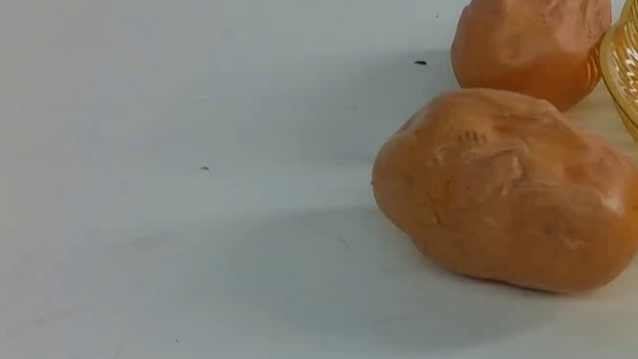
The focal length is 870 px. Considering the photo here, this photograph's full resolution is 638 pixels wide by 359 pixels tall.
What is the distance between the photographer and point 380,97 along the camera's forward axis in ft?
1.331

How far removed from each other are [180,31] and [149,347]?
221 mm

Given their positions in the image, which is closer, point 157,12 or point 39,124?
point 39,124

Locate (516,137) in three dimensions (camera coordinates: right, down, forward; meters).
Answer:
(0.062, -0.013, 0.272)

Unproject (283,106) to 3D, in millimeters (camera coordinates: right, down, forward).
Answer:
(-16, -33, 406)

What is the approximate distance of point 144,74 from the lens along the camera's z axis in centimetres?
43.6

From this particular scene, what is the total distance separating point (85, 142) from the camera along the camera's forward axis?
393mm

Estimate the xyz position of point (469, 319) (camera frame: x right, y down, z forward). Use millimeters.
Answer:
(51, 48, 291)

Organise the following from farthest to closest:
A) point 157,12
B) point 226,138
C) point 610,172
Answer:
1. point 157,12
2. point 226,138
3. point 610,172

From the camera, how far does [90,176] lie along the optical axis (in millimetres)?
374

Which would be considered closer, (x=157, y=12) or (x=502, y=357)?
(x=502, y=357)

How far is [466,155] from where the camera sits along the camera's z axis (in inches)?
10.70

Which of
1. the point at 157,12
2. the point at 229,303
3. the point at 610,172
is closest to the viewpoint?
the point at 610,172

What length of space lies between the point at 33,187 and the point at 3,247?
0.036 meters

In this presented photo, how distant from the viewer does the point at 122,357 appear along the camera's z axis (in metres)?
0.292

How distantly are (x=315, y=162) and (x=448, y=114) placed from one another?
0.324ft

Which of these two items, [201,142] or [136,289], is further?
[201,142]

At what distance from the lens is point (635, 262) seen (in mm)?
305

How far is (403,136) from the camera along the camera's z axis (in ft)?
0.951

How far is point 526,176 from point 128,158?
0.610 feet

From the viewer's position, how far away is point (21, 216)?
35.6cm

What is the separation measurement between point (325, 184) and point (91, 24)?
0.633 ft

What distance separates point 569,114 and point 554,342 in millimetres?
130
